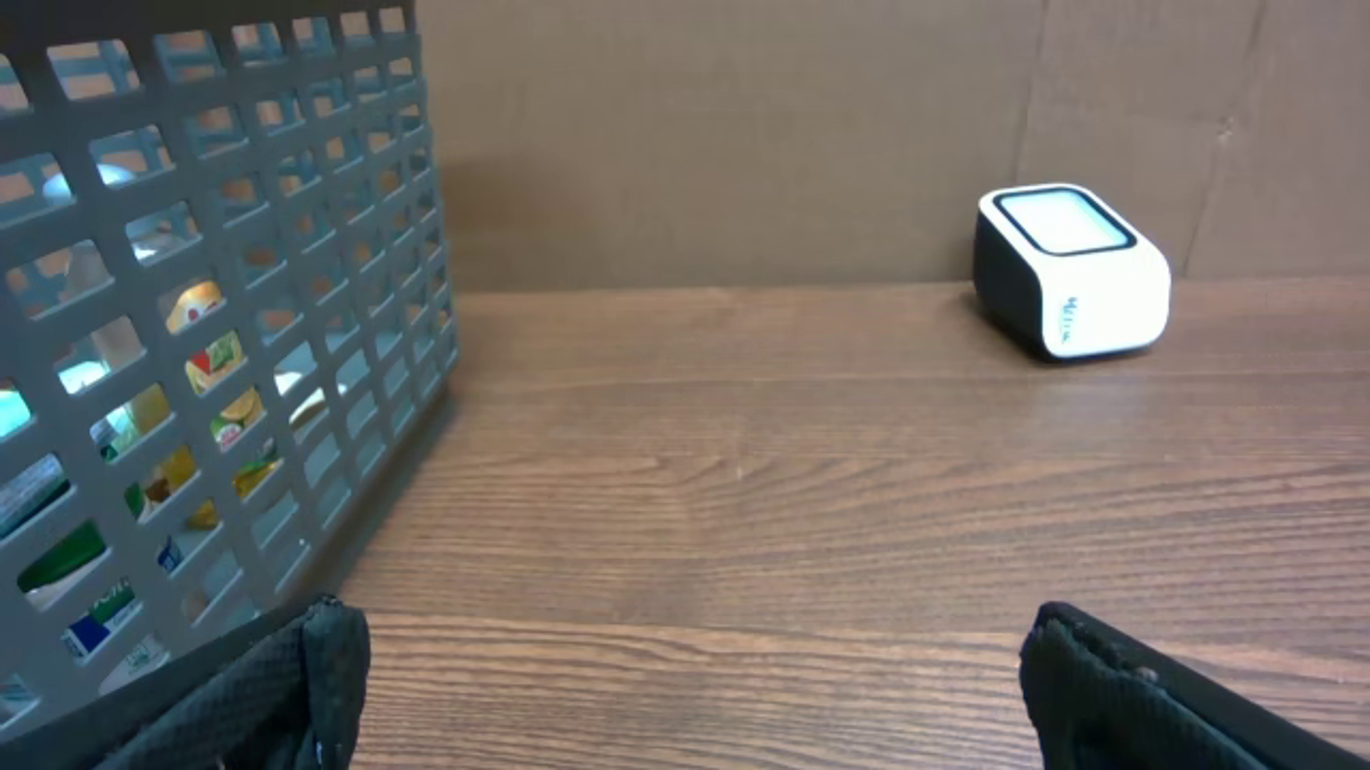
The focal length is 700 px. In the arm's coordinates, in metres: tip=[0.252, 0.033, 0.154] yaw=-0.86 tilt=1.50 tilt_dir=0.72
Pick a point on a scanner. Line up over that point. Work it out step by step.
Scanner: at (1071, 272)
Spot straight below the gripper: below the picture
Gap right in the picture ≈ 0.237 m
Gap up in the picture ≈ 0.350 m
Picture right, in the arm's axes = (cos(yaw), sin(yaw)) = (cos(-0.86), sin(-0.86)) = (0.652, -0.758)
Picture up, in the arm's axes = (-sin(yaw), cos(yaw)) = (0.758, 0.652)
Move = gap right · picture right + gap up · picture up = 0.237 · (0.652, -0.758) + 0.350 · (0.758, 0.652) = (0.420, 0.049) m
Target = tip + move = (0.252, 0.033) + (0.420, 0.049) = (0.672, 0.082) m
Distance to move = √(0.420² + 0.049²) = 0.423 m
Lined up before the move (within 0.02 m)? 0.423 ≥ 0.02, so no
